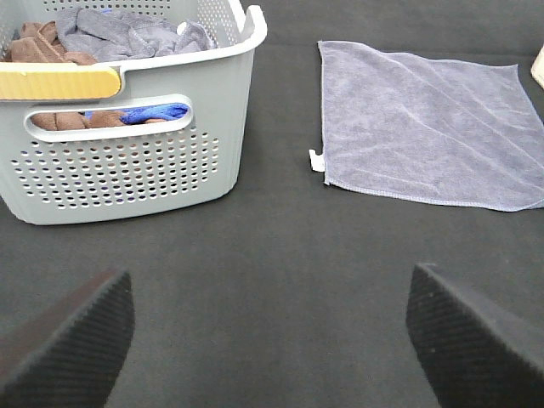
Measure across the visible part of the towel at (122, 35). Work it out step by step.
Real size ≈ 18.3 cm
Edges: (59, 33), (211, 40)
Size in pixels = sqrt((211 - 59)^2 + (40 - 33)^2) = 152 px
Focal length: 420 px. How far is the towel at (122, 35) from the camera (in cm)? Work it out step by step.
Depth = focal length * real size / size in pixels = 420 * 18.3 / 152 = 50.6 cm
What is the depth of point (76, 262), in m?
0.40
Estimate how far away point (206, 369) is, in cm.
34.7
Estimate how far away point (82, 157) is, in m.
0.35
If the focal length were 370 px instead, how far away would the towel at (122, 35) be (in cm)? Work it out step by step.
Depth = focal length * real size / size in pixels = 370 * 18.3 / 152 = 44.5 cm
